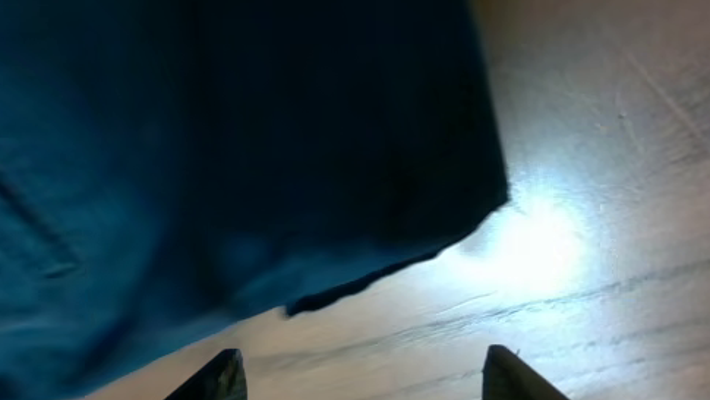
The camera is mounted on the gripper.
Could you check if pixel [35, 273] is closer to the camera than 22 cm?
Yes
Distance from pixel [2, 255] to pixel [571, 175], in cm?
13.1 cm
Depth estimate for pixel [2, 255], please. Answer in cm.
11.3 cm
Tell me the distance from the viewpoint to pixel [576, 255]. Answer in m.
0.108 m
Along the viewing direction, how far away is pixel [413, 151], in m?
0.093 m
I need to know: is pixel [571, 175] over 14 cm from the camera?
No
